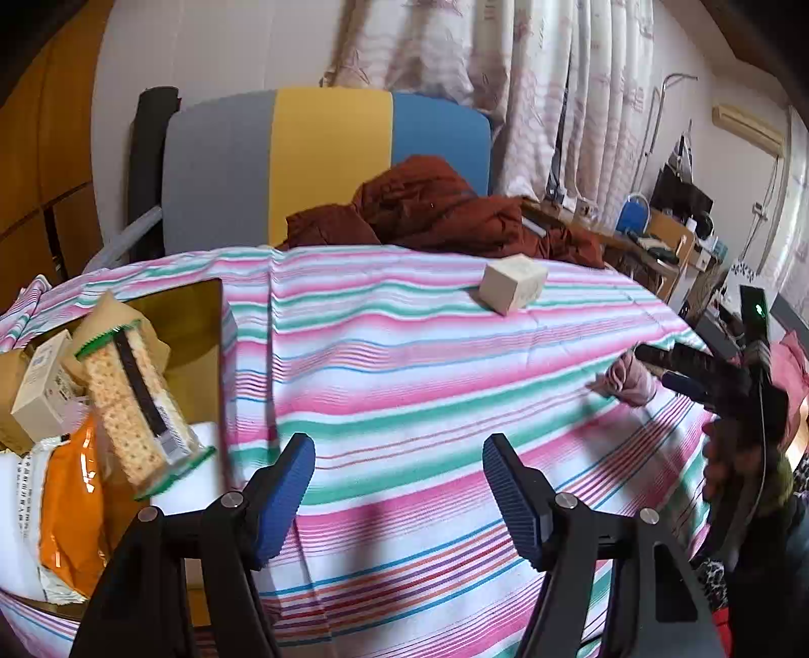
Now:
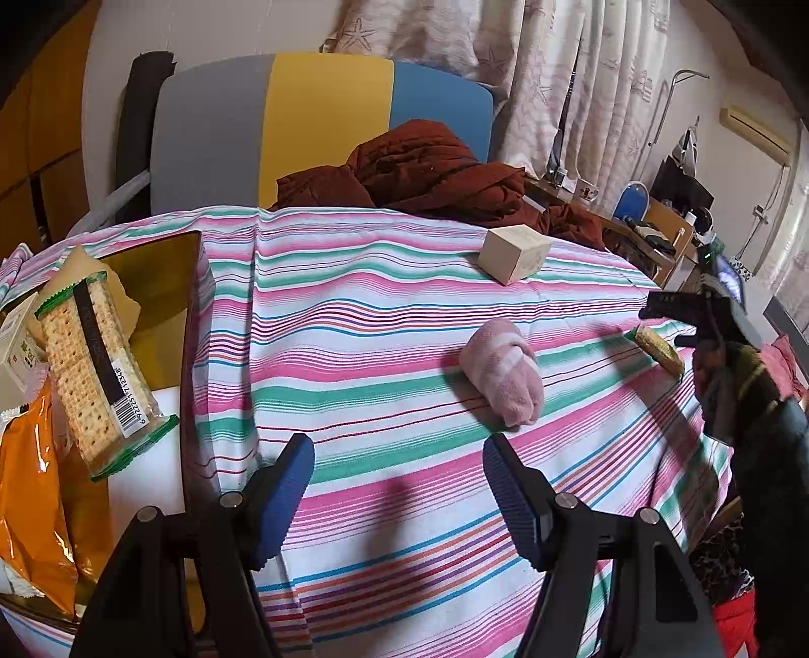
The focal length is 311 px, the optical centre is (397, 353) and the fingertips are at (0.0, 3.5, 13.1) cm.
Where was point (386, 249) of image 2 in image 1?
[391, 288]
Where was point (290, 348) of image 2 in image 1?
[309, 386]
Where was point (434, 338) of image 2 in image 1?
[437, 372]
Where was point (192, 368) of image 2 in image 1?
[224, 405]
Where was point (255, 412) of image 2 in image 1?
[280, 443]
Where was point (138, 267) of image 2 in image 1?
[164, 309]
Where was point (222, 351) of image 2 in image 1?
[248, 388]
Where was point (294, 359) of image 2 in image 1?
[312, 396]
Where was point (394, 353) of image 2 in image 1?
[401, 387]
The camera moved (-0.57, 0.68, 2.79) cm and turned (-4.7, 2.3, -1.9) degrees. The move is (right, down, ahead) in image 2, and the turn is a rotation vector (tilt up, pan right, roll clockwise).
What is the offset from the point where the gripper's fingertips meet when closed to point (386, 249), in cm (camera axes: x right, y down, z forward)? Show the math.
Match in image 1: (391, 288)
Lens distortion: too large to triangulate
Estimated depth ≈ 31.8 cm
Right of the camera ≈ -1.2 cm
Down from the camera ≈ -11.0 cm
Offset = (right, down, depth) - fingertips = (-1.2, -11.0, 31.8) - (0.0, 3.5, 13.1) = (-1.2, -14.5, 18.7) cm
Between the fingers? no
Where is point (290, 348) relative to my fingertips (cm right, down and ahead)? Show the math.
Match in image 1: (309, 386)
Lens distortion: small
Corrected for the turn = (309, 386) rotated by (4.7, -2.3, 1.9) degrees = (295, 357)
Shift in y = 357 - 348 = 9 px, too small to triangulate
Estimated depth ≈ 18.7 cm
Right of the camera ≈ -6.7 cm
Down from the camera ≈ -0.3 cm
Offset = (right, down, depth) - fingertips = (-6.7, -0.3, 18.7) - (0.0, 3.5, 13.1) = (-6.7, -3.8, 5.6) cm
Between the fingers? no
